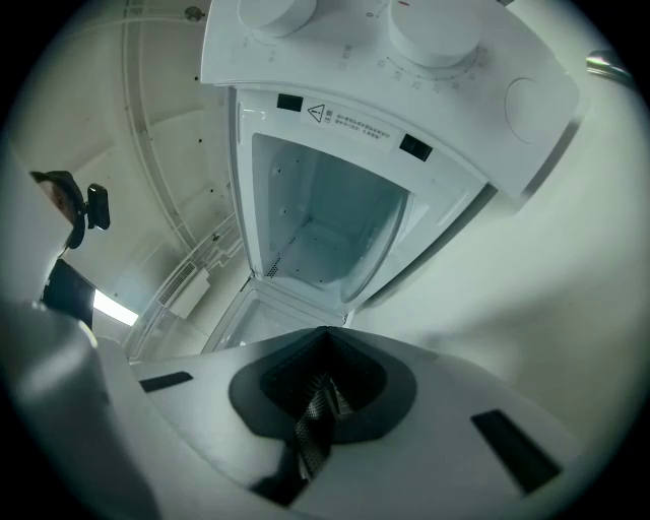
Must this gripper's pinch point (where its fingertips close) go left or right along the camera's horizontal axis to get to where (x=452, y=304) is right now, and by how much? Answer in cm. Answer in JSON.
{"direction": "right", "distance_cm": 11.8}

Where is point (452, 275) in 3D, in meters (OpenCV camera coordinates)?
(0.120, 0.018, 0.122)

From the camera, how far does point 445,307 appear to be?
11.7cm

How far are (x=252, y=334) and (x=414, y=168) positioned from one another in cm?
35.1

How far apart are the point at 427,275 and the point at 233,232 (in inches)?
126.23

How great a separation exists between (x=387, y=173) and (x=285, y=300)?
293 mm

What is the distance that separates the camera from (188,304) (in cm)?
201.3

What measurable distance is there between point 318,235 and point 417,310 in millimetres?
354

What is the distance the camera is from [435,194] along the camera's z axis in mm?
105

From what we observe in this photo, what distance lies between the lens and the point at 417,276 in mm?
175

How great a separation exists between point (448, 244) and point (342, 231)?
0.356 metres

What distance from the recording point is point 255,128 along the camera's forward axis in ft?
0.354

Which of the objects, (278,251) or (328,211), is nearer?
(278,251)

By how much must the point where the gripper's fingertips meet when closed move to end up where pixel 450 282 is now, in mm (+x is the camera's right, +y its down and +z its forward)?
(124, -28, 15)

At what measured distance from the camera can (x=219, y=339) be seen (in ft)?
0.764

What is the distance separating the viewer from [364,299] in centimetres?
25.0

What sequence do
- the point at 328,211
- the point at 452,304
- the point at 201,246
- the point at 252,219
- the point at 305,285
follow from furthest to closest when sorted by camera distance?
1. the point at 201,246
2. the point at 328,211
3. the point at 305,285
4. the point at 252,219
5. the point at 452,304

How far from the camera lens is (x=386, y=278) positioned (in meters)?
0.196

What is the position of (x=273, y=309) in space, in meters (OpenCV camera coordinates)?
(-0.110, 0.109, 0.302)

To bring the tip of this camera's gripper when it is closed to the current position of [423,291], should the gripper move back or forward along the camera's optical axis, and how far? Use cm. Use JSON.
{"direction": "forward", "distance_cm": 5.1}

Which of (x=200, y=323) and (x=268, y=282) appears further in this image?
(x=200, y=323)

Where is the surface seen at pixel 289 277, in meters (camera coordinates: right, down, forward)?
(-0.084, 0.047, 0.343)

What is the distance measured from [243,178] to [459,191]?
214 millimetres

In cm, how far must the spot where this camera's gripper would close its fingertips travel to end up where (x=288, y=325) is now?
21.8

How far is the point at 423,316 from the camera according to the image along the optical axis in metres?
0.141

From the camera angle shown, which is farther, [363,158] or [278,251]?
[278,251]

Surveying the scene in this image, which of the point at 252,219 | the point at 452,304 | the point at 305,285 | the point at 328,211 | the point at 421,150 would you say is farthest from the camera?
the point at 328,211
